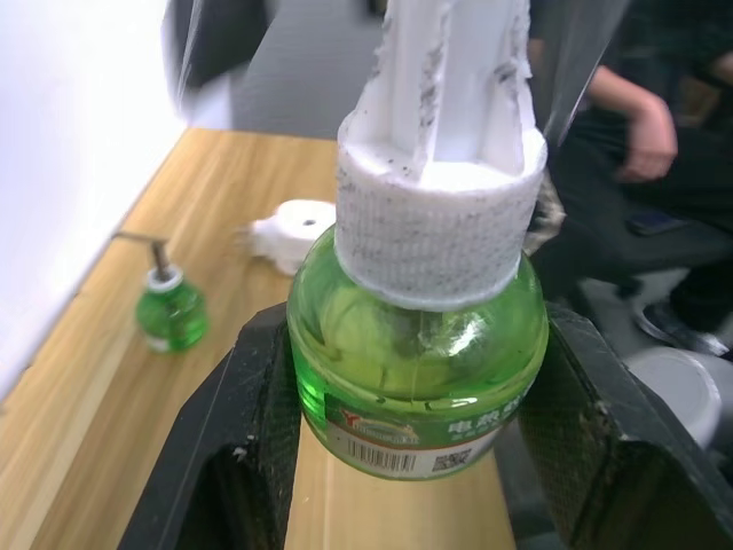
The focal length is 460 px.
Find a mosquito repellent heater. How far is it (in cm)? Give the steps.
Position in the image: (289, 233)
Edge pixels: (264, 258), (308, 199)
Apparent size = √((308 - 264)² + (258 - 199)²) = 74 px
Actual size ≈ 6.2 cm
Depth = focal length · actual size / apparent size = 460 · 6.2 / 74 = 38.5 cm
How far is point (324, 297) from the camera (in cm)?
6.6
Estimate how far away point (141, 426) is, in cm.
25.9
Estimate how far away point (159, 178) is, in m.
0.461
